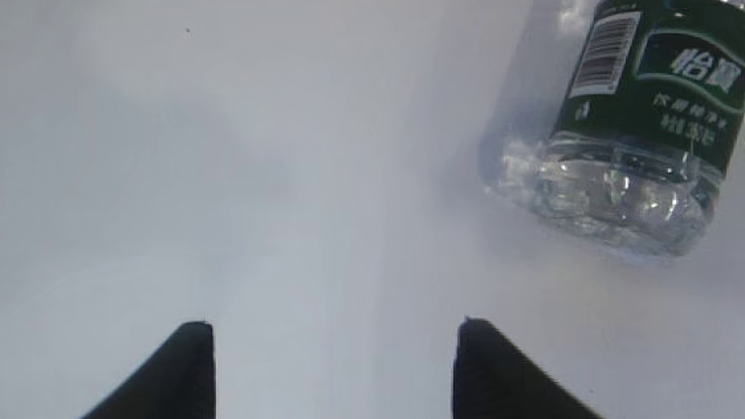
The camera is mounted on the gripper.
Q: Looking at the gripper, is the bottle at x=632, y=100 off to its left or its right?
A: right
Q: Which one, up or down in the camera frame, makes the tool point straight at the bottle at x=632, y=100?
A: up
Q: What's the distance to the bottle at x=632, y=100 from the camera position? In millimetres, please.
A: 223
